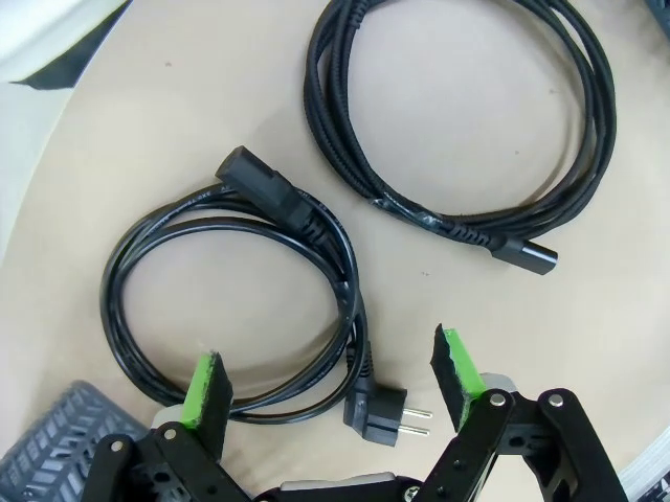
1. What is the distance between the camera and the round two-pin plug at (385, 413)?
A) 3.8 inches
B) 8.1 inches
B) 8.1 inches
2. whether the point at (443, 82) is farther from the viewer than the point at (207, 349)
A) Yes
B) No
B) No
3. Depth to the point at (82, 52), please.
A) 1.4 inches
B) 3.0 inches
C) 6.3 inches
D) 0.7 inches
C) 6.3 inches
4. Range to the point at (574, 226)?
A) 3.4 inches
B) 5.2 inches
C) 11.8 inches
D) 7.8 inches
D) 7.8 inches
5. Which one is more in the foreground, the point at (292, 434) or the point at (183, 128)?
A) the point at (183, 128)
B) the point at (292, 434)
A) the point at (183, 128)
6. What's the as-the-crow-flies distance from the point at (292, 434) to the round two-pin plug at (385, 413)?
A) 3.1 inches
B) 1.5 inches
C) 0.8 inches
A) 3.1 inches
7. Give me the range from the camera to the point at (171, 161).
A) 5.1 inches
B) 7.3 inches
B) 7.3 inches
